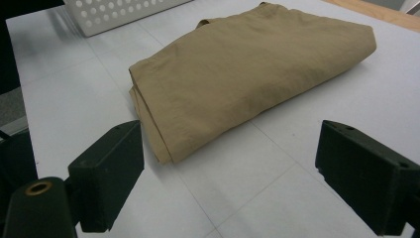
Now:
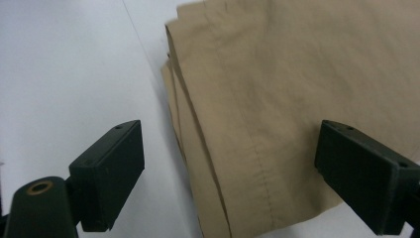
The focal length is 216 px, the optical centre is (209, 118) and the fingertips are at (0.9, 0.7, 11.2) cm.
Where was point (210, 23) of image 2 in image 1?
[149, 62]
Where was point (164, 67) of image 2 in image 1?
[130, 89]
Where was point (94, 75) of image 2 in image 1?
[91, 108]
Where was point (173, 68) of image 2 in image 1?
[134, 87]
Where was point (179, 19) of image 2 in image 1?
[135, 63]
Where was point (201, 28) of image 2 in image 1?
[145, 64]
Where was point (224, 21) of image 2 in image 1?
[156, 60]
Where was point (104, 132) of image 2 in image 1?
[104, 132]
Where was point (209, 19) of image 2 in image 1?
[149, 60]
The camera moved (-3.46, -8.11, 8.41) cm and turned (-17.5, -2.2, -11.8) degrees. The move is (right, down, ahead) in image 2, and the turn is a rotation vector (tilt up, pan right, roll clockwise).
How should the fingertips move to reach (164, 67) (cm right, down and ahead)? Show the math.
Match in image 1: (130, 89)
Lens distortion: small
Without the rotation = (130, 89) rotated by (17.5, 2.2, 11.8) degrees = (147, 1)
Parallax in y = 1 - 67 = -66 px
Pixels from centre = 1 - 118 = -117 px
Depth = (focal length * move down - pixels from centre * move ahead) / parallax = (216 * (-8.11) - (-117) * 8.41) / (-66) = (-1751.76 - (-983.97)) / (-66) = -767.79 / (-66) = 11.6 cm
Right of the camera = (x - centre x) * depth / focal length = (164 - 209) * 11.6 / 216 = -2.4 cm
Down from the camera = (y - centre y) * depth / focal length = (67 - 118) * 11.6 / 216 = -2.7 cm
From the fingertips = (right, down, depth) - fingertips = (-2.4, -2.7, 11.6) - (0.9, 0.7, 11.2) = (-3.3, -3.4, 0.4) cm
Between the fingers? no
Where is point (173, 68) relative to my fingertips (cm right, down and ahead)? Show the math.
Match in image 1: (134, 87)
Lens distortion: small
Without the rotation = (134, 87) rotated by (17.5, 2.2, 11.8) degrees = (151, -1)
Parallax in y = -1 - 68 = -69 px
Pixels from centre = -1 - 118 = -119 px
Depth = (focal length * move down - pixels from centre * move ahead) / parallax = (216 * (-8.11) - (-119) * 8.41) / (-69) = (-1751.76 - (-1000.79)) / (-69) = -750.97 / (-69) = 10.9 cm
Right of the camera = (x - centre x) * depth / focal length = (173 - 209) * 10.9 / 216 = -1.8 cm
Down from the camera = (y - centre y) * depth / focal length = (68 - 118) * 10.9 / 216 = -2.5 cm
From the fingertips = (right, down, depth) - fingertips = (-1.8, -2.5, 10.9) - (0.9, 0.7, 11.2) = (-2.7, -3.2, -0.3) cm
Between the fingers? no
